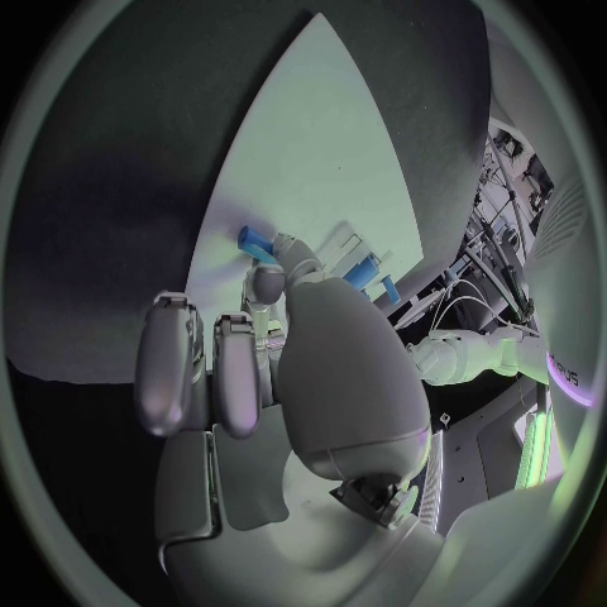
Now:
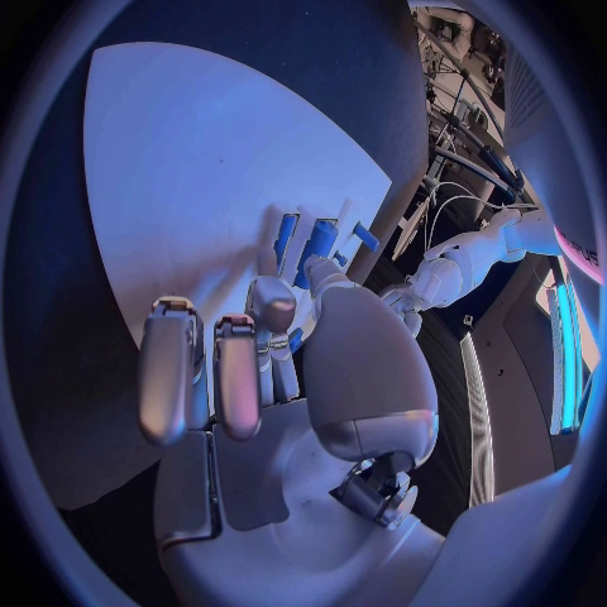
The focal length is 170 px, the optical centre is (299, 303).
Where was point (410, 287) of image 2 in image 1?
[409, 354]
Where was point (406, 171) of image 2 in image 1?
[436, 255]
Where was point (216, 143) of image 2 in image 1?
[342, 154]
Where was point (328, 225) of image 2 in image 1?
[374, 262]
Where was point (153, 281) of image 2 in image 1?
[246, 212]
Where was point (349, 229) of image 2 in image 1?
[381, 276]
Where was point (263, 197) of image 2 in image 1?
[345, 212]
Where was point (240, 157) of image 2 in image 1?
[349, 174]
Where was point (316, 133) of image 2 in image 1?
[394, 190]
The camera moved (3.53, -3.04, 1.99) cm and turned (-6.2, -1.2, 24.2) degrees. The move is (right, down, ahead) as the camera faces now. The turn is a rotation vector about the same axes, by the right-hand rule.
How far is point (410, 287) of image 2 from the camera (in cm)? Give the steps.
Match in image 1: (409, 354)
Lens distortion: too large to triangulate
Depth ≈ 33.5 cm
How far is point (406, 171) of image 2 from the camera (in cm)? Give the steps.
Match in image 1: (436, 255)
Lens distortion: too large to triangulate
Depth ≈ 30.9 cm
